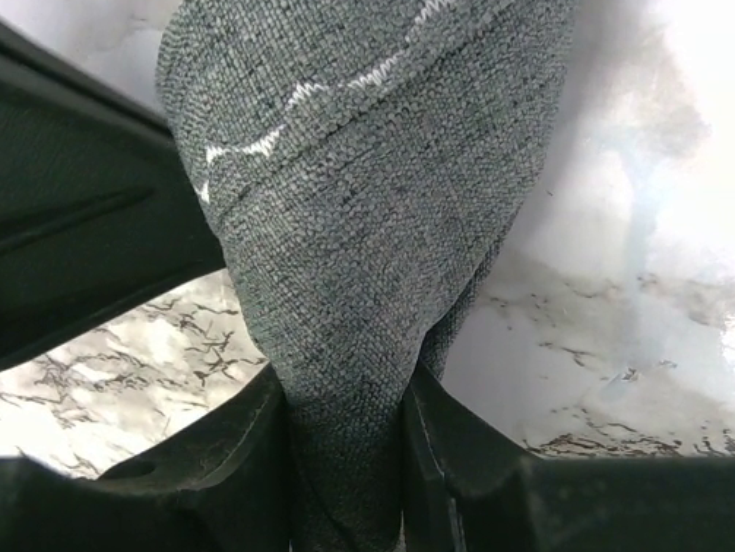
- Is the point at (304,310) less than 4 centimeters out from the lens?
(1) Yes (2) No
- 2
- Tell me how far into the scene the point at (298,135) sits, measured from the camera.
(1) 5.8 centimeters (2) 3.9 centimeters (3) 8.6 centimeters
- 3
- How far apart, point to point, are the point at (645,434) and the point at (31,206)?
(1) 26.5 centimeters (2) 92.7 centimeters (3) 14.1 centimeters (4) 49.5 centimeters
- 3
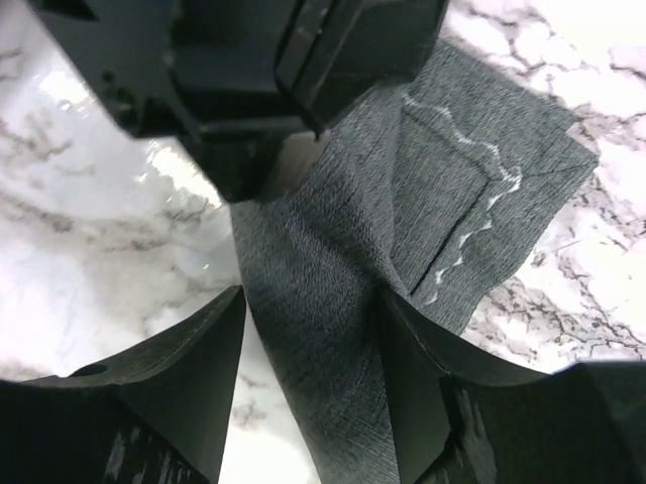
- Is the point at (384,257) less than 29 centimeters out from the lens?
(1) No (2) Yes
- 2
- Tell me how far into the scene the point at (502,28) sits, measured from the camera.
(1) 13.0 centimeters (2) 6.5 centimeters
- 1
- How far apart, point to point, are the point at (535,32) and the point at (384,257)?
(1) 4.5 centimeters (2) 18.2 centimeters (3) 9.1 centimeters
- 3
